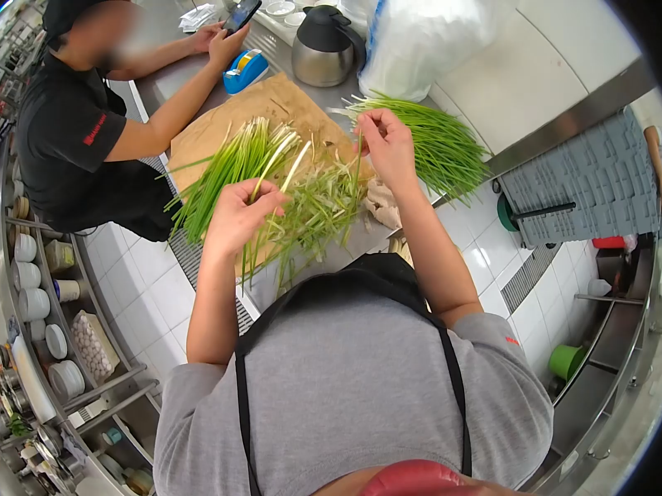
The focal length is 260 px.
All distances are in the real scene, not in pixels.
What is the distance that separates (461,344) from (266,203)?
243 mm

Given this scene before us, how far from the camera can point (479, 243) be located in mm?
1514

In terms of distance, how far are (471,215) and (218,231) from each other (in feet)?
5.20

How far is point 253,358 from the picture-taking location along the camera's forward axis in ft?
0.69

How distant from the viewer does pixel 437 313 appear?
34.0 cm

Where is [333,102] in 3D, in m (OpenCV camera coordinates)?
(0.014, -0.345, 0.533)

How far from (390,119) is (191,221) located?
0.38 metres

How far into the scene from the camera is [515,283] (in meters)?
1.48

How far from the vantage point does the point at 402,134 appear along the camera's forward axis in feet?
0.92

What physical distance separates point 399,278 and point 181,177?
0.49 metres

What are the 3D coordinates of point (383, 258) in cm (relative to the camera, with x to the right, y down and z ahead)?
(10.3, 2.1, 49.1)

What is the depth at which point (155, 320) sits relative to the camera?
4.136 feet

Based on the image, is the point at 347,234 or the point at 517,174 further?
the point at 517,174

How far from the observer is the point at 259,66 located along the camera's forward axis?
44.5 centimetres

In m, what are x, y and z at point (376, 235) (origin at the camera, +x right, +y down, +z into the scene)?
(0.087, -0.023, 0.483)

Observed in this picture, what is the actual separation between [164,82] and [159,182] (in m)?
0.46

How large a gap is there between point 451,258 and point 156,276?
154.7cm

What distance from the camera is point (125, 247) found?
1.27 metres

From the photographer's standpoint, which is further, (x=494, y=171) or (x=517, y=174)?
(x=517, y=174)

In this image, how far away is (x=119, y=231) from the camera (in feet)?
4.20
